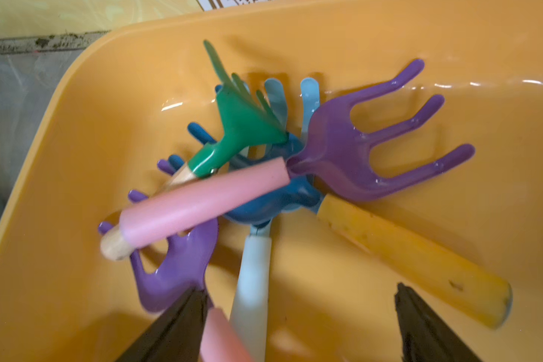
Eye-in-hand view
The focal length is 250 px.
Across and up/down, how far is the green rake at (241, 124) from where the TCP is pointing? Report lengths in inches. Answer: Left: 1.2 inches, up: 1.4 inches
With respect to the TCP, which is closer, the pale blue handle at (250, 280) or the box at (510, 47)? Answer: The pale blue handle
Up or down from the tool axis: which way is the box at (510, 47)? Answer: Up
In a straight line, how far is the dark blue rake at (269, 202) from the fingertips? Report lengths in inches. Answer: 2.8 inches
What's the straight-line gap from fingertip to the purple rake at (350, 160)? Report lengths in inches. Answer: 3.6 inches
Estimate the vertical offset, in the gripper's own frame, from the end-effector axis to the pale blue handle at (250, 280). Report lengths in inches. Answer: Down: 1.6 inches
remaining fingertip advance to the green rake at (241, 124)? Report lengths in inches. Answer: 3.3 inches
